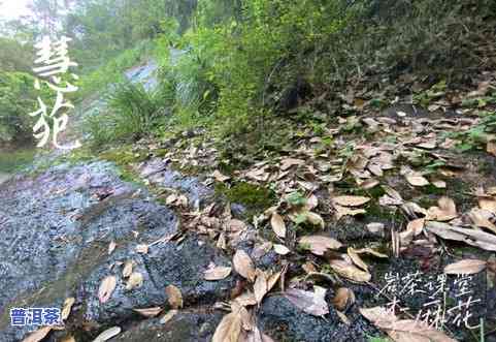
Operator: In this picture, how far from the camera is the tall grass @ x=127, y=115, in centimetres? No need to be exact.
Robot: Looks like 275 cm.
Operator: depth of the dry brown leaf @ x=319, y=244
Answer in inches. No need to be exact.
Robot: About 38 in.
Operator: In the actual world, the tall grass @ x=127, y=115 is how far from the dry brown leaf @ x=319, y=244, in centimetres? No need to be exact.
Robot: Looks like 222 cm.
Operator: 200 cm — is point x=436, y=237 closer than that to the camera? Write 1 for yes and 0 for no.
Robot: 1
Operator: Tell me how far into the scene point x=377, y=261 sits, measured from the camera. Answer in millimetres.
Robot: Around 891 mm.
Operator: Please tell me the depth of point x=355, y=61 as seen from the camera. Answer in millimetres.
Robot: Its depth is about 1955 mm.
